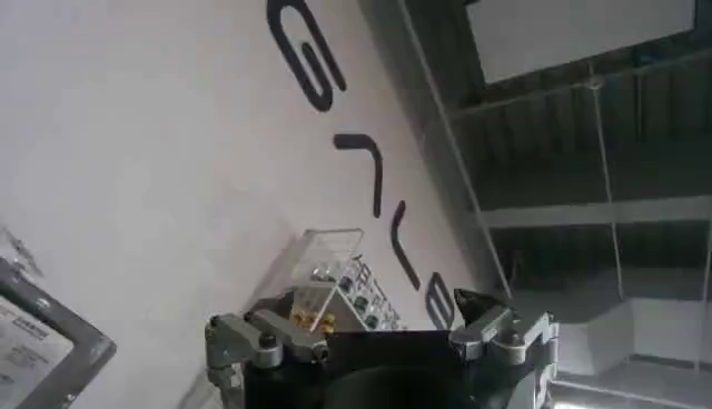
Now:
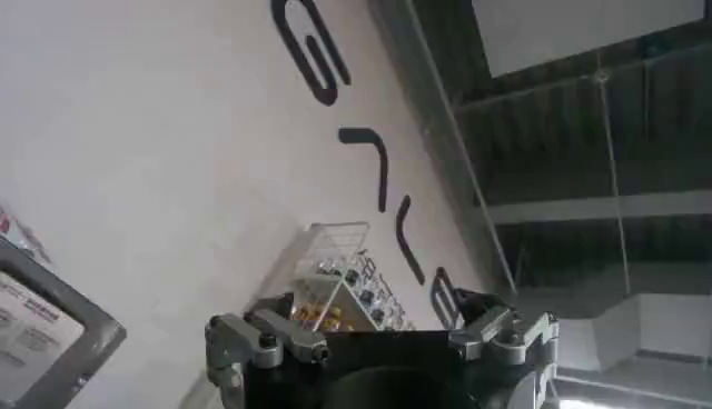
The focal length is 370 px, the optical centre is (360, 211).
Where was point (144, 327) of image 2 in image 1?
[137, 335]
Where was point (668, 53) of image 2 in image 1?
[659, 62]
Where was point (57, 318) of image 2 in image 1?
[46, 335]
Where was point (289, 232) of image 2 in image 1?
[284, 239]
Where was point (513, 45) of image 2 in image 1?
[507, 52]
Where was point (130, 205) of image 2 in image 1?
[124, 213]
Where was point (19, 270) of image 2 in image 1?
[8, 288]
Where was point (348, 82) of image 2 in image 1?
[344, 89]
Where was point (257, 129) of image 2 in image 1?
[252, 136]
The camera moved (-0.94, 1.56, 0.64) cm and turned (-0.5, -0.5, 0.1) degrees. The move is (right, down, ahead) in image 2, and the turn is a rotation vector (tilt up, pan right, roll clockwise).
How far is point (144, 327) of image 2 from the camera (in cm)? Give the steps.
Match in image 1: (137, 335)
Lens distortion: small
With the camera's turn undone = (137, 335) rotated by (0.5, 0.5, -0.1) degrees = (142, 331)
Shift in y = 331 - 327 = 4 px, too small to triangulate
Depth: about 103.8 cm
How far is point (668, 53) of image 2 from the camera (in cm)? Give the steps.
Match in image 1: (659, 62)
Lens distortion: small
With the camera's turn undone = (659, 62) rotated by (0.5, 0.5, -0.1) degrees = (665, 57)
Shift in y = 57 - 53 = 4 px, too small to triangulate
Depth: about 208.6 cm
